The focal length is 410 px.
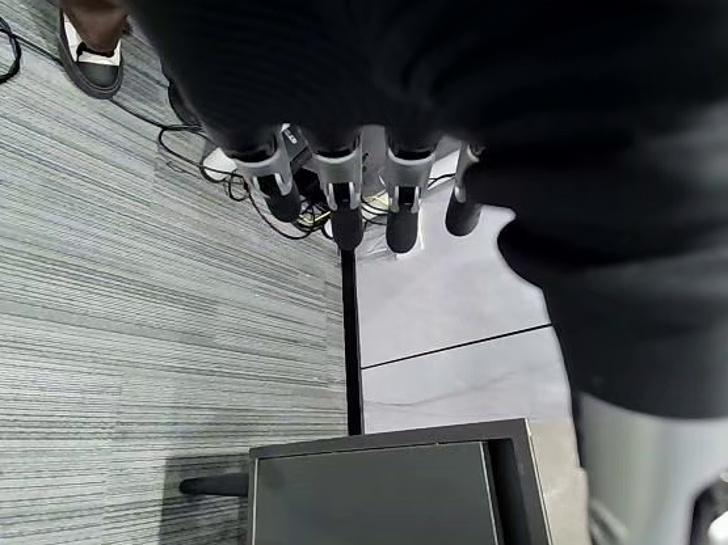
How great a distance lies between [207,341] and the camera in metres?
0.768

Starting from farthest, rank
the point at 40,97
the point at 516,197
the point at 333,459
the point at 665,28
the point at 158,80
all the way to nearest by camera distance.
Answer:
the point at 158,80 > the point at 40,97 > the point at 333,459 > the point at 516,197 > the point at 665,28

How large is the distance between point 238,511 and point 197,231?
0.526 metres

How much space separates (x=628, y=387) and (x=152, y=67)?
0.997 m

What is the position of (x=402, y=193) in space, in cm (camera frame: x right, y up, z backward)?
(1.4, 2.9, -14.7)

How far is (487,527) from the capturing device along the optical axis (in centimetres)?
34.3

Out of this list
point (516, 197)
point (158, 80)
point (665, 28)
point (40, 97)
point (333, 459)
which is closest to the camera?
point (665, 28)

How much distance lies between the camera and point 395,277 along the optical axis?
38.93 inches

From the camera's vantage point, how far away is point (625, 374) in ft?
0.216

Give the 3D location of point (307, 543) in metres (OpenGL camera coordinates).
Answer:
(-0.064, -0.305, -0.447)

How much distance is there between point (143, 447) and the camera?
2.074ft

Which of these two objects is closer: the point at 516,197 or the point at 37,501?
the point at 516,197

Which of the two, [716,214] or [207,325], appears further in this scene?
[207,325]

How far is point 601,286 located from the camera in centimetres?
6.1

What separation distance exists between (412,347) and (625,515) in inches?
32.92

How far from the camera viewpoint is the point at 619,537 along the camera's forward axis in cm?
8.6

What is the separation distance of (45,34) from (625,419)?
940mm

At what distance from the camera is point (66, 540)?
52.3cm

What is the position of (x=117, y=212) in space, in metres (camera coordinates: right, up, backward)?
(-0.415, 0.099, -0.708)

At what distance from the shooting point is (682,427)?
0.065m

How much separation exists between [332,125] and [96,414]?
2.237ft

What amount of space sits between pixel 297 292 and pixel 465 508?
2.242 feet

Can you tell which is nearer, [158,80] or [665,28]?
[665,28]
